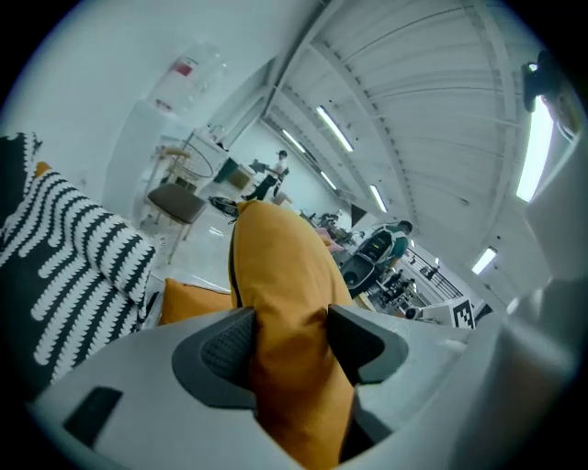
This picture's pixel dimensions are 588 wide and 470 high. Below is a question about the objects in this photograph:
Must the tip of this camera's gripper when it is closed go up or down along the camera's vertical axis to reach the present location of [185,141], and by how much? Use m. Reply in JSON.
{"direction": "up", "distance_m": 1.201}

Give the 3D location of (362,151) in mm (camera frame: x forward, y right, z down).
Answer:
(2970, 1779, -2130)

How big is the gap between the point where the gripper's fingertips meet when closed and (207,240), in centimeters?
153.7

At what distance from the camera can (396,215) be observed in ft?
12.75

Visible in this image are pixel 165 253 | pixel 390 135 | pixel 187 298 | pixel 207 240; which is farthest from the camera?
pixel 390 135

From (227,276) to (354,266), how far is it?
4.643 feet

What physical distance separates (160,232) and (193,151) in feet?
3.69

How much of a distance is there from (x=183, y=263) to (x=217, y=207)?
132.9 centimetres

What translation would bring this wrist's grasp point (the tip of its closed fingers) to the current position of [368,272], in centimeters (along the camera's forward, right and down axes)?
(138.9, 90.4, 36.9)

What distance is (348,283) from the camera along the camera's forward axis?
157.6 centimetres

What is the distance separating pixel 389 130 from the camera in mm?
1826

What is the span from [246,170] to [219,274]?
3835mm

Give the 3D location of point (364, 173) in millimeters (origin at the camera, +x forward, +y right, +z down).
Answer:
(3873, 2276, -1941)

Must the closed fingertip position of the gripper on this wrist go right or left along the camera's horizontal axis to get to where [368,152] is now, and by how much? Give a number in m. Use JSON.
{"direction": "right", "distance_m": 1.861}

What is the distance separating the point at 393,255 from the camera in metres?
1.53

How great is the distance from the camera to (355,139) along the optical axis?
2797mm

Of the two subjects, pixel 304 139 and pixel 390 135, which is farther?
pixel 304 139

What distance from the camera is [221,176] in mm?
2832

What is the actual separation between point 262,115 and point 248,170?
2333mm

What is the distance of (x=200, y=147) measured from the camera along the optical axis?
139.9cm

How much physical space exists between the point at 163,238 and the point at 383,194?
16.660ft

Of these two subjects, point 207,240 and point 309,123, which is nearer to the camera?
point 207,240

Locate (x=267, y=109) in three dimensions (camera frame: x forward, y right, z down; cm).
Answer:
(381.9, -79.2, -434.4)

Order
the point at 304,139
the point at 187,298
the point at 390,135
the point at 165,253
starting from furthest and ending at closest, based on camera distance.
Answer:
1. the point at 304,139
2. the point at 390,135
3. the point at 165,253
4. the point at 187,298

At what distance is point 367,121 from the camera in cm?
202.2

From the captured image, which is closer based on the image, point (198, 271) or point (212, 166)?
point (198, 271)

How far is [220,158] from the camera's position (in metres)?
1.57
